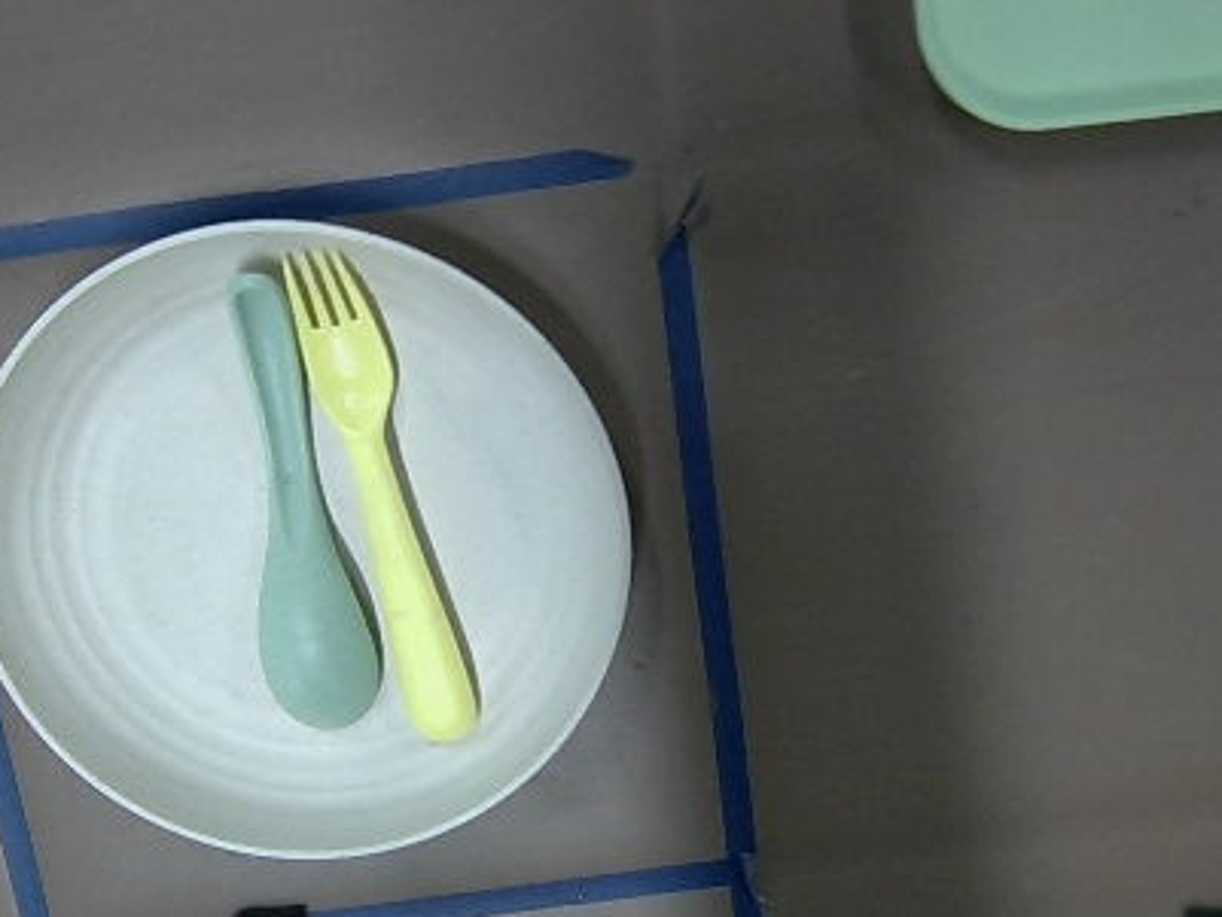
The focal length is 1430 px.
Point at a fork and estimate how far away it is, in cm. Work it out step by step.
Pixel: (348, 361)
Opposite edges: (316, 250), (458, 738)
Size in the image = sqrt((458 - 316)^2 + (738 - 250)^2) = 508 px
Physical size: about 16.3 cm
Distance from the camera = focal length * physical size / size in the image = 1430 * 16.3 / 508 = 45.9 cm
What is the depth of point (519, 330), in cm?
44.0
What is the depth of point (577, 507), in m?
0.46
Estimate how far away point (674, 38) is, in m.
0.42
